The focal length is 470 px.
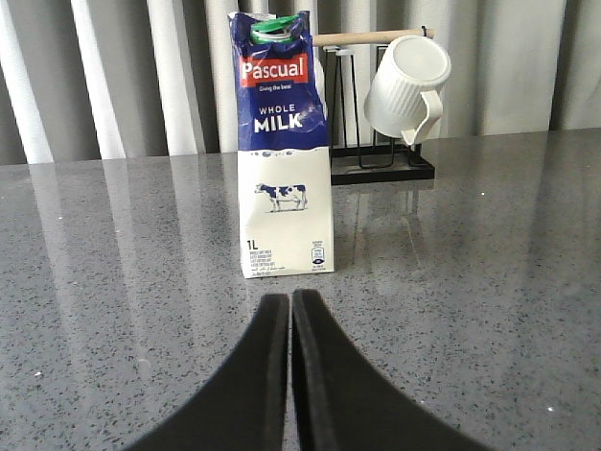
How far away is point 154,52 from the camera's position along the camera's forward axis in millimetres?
713

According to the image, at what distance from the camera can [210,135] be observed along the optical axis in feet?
2.58

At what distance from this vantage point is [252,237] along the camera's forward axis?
373 mm

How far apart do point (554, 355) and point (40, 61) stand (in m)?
0.76

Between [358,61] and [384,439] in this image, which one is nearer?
[384,439]

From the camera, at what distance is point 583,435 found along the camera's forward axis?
0.799ft

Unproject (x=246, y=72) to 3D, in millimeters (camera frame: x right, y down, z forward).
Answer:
(-36, -104, 315)

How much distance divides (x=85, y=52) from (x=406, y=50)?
0.47 meters

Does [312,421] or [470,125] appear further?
[470,125]

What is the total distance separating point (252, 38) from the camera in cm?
32.1

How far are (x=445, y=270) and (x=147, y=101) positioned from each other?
573mm

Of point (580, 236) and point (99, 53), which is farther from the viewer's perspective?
point (99, 53)

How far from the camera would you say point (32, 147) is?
761 mm

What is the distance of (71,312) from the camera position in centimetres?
36.9

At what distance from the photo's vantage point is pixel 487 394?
0.27 m

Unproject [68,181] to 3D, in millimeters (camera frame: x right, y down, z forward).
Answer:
(-329, -62, 669)

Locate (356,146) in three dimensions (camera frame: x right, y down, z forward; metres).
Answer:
(0.089, -0.126, 0.746)

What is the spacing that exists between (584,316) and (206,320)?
266 millimetres

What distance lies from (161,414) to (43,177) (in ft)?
1.80

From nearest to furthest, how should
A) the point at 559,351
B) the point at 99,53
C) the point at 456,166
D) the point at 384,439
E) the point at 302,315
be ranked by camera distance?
the point at 384,439
the point at 302,315
the point at 559,351
the point at 456,166
the point at 99,53

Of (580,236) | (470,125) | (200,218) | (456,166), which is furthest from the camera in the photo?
(470,125)

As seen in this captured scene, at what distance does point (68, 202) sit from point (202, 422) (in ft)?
1.96

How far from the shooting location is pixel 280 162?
341mm
